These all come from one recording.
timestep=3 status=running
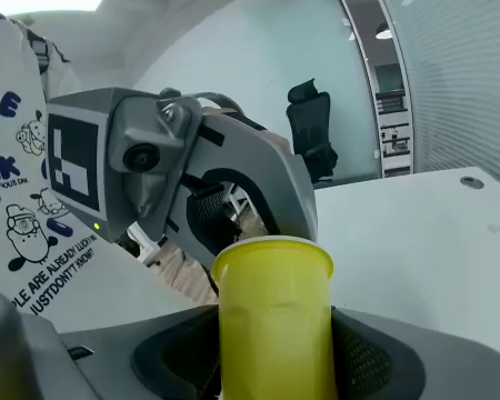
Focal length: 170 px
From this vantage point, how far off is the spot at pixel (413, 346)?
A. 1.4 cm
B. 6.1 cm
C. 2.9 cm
C

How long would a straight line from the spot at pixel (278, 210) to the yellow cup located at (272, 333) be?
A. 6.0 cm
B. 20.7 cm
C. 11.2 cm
A

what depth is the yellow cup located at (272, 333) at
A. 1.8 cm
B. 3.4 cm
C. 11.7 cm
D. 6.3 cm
D

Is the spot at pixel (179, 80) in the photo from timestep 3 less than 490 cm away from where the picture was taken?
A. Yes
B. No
A

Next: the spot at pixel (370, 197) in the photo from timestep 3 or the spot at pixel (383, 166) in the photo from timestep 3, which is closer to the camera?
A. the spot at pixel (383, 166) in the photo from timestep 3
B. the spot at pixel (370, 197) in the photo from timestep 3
B

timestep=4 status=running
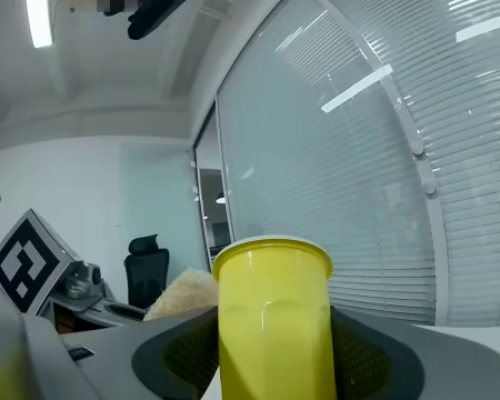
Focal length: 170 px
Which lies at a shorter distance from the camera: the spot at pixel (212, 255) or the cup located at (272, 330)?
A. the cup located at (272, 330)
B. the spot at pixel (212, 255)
A

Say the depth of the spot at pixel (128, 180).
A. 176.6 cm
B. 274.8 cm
A

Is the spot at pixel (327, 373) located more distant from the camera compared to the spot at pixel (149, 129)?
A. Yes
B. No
B

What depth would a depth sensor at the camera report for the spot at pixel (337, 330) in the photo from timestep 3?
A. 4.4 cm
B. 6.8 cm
B

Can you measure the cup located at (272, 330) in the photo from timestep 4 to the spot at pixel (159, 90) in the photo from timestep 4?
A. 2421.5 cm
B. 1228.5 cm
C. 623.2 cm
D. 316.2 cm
D

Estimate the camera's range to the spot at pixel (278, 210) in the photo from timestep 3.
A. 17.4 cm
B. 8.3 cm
B

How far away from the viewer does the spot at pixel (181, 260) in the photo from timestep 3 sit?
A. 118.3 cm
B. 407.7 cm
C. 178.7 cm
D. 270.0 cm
C

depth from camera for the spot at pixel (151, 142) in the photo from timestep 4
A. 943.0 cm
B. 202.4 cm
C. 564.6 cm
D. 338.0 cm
B

